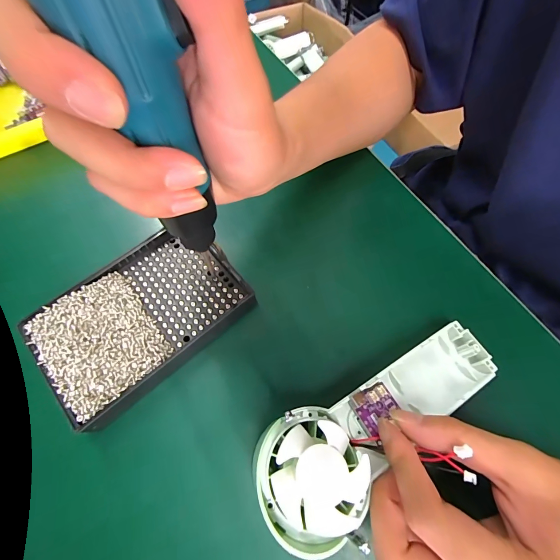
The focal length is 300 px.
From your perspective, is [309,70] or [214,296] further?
[309,70]

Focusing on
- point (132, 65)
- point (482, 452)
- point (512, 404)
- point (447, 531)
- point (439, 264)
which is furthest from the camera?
point (439, 264)

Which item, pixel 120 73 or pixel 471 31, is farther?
pixel 471 31

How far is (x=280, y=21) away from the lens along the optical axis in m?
0.888

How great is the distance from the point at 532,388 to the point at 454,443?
0.110 m

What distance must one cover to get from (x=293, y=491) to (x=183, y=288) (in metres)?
0.148

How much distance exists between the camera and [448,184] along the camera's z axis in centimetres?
33.0

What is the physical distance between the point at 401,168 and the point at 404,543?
1.315 ft

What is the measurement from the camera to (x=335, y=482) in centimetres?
14.8

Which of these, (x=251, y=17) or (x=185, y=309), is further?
(x=251, y=17)

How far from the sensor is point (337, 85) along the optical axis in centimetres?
22.3

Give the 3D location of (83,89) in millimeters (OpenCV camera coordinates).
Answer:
(-55, -53, 85)

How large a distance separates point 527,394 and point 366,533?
0.505 ft

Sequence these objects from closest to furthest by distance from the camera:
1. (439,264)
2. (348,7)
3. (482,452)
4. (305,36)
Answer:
(482,452)
(439,264)
(305,36)
(348,7)

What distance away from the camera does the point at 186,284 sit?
0.748 ft

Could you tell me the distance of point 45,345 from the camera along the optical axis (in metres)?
0.198

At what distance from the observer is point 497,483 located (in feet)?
0.487

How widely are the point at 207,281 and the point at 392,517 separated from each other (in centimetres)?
17.9

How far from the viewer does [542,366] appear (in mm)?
224

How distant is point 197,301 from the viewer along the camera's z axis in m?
0.223

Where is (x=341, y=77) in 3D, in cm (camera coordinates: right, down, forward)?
(4.7, -15.4, 23.1)

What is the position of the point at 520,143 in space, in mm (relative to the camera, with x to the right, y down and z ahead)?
(172, -98, 216)

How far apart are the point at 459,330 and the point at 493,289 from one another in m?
0.054
